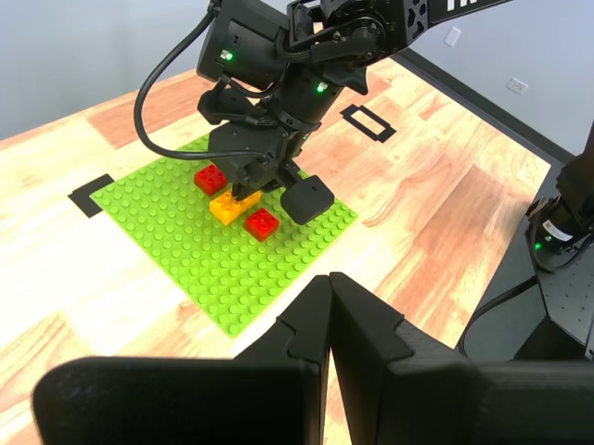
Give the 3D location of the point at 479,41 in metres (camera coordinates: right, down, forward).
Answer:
(1.241, -1.211, 2.423)

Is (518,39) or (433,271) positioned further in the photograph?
(518,39)

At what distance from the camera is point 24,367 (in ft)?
1.08

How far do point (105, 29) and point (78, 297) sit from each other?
94.8 cm

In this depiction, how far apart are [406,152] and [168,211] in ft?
1.37

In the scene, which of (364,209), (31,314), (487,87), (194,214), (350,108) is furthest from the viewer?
(487,87)

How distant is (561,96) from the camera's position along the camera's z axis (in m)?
2.25

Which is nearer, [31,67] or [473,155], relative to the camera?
[473,155]

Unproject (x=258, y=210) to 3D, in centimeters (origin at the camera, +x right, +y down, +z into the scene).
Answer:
(-4.6, -1.4, 47.1)

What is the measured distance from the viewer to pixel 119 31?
3.469 feet

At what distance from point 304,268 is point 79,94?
1018 millimetres

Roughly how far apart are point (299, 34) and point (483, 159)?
52.5 cm

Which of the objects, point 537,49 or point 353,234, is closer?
point 353,234

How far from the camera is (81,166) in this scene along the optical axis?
47.2 cm

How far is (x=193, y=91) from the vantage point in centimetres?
61.2

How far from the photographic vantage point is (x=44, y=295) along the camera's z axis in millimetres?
371

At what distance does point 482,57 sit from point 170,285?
276.5 centimetres

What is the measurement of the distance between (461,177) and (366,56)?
42.4 cm

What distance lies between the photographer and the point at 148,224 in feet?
1.46

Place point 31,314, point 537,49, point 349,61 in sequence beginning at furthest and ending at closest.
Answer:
point 537,49, point 31,314, point 349,61

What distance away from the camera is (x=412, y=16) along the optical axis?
0.909 feet

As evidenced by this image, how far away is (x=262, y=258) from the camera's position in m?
0.45

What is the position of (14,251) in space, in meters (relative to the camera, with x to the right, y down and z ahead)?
(-0.302, 0.032, 0.389)
